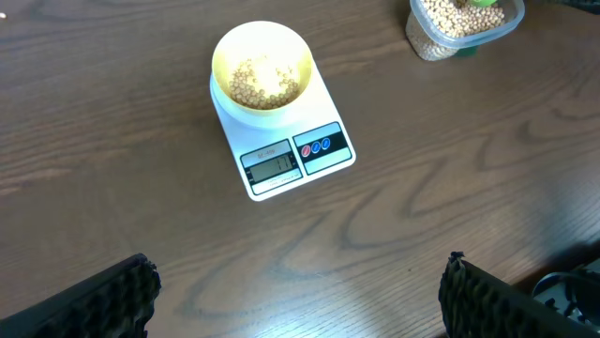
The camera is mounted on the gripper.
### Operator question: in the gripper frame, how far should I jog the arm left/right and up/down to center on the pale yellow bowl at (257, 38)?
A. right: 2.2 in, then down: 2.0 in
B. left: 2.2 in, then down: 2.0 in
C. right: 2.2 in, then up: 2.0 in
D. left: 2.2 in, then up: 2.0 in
D. left: 2.2 in, then up: 2.0 in

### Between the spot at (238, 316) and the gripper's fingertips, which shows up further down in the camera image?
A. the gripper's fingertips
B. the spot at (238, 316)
B. the spot at (238, 316)

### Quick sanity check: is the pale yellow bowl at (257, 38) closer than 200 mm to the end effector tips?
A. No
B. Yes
A. No

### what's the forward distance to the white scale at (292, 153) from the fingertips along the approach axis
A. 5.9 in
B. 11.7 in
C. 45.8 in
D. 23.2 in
B. 11.7 in

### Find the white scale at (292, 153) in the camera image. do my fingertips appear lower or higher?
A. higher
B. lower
B. lower

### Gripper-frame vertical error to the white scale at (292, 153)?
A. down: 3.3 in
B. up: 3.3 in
A. down: 3.3 in

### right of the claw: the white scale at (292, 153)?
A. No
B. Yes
A. No

